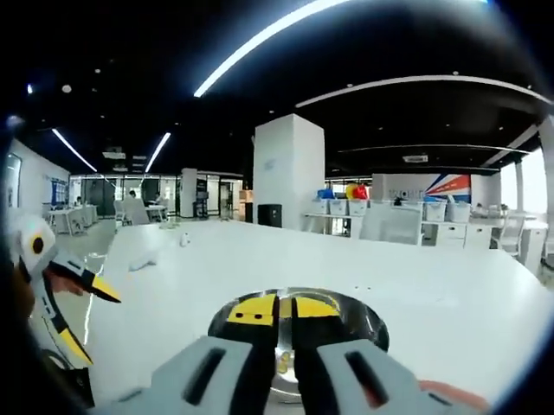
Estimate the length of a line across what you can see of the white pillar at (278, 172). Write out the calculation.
Real span ~ 140.1 cm
Endpoints: (254, 172), (324, 172)
Apparent span = 324 - 254 = 70 px
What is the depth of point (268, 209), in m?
2.99
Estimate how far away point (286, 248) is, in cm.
83.1
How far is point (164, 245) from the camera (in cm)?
75.0
